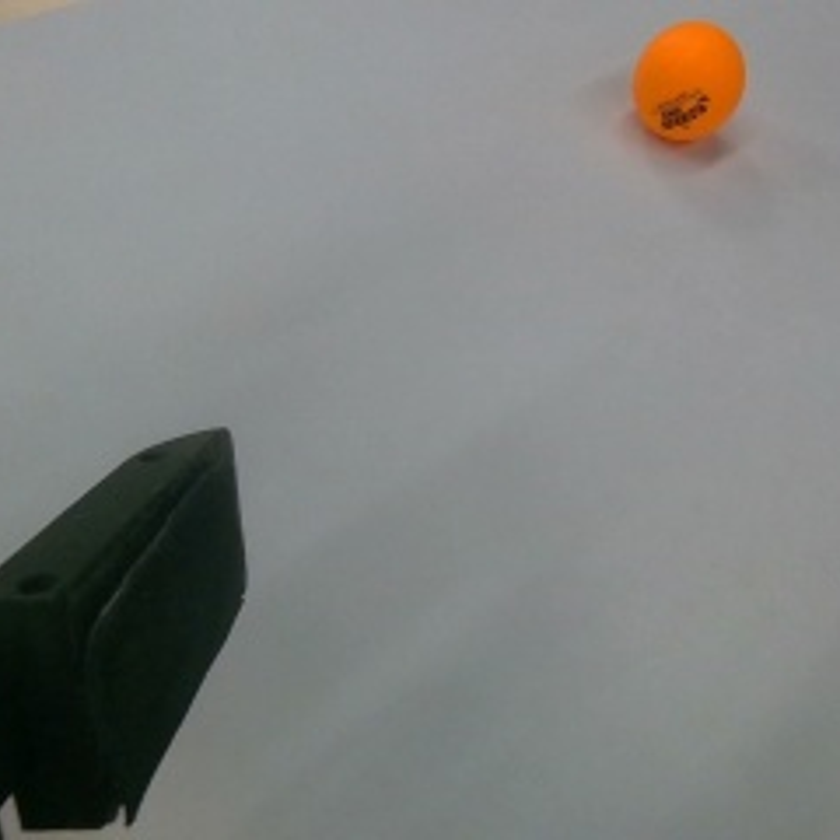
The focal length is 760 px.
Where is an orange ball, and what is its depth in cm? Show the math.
Location: (691, 61)
Opposite edges: (635, 82), (743, 82)
Size in the image = 743 − 635 = 108 px
True size ≈ 3.7 cm
Distance = focal length × true size / size in the image = 760 × 3.7 / 108 = 26.0 cm
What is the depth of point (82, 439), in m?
0.20
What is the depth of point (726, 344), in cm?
23.9
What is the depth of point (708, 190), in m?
0.28
